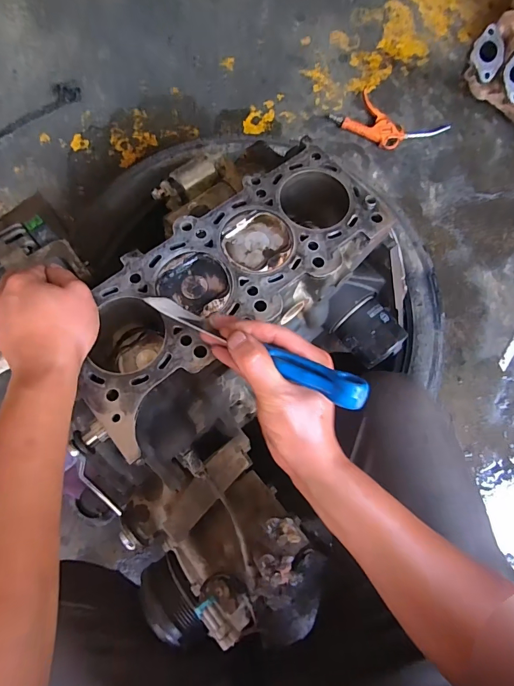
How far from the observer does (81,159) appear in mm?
775

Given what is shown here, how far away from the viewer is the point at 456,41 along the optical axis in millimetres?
835

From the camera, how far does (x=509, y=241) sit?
30.84 inches

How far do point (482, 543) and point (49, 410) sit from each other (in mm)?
454

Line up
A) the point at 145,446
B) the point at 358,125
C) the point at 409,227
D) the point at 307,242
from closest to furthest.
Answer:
the point at 145,446, the point at 307,242, the point at 409,227, the point at 358,125

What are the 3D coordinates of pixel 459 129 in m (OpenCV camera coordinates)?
(0.423, -0.445, 0.811)

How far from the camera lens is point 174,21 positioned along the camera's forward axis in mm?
825

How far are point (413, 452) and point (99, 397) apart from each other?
0.34 m

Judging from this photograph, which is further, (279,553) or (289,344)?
(279,553)

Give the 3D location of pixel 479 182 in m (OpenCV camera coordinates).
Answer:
(0.461, -0.333, 0.806)

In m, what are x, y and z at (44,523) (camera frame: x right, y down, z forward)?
(-0.135, 0.115, 0.248)

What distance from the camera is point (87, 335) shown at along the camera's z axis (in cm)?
34.2

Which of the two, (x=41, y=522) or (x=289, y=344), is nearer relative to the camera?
(x=41, y=522)

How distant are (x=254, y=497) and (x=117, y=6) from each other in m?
1.00

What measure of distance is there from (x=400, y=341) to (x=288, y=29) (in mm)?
750

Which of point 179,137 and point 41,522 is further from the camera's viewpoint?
point 179,137

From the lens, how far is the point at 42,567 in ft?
0.76

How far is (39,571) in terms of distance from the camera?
22.9 centimetres

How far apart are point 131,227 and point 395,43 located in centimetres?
69.9

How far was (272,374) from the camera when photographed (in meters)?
0.29

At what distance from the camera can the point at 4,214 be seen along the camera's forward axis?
2.488 feet

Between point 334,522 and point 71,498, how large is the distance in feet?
1.85

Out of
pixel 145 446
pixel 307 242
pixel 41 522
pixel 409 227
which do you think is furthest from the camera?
pixel 409 227
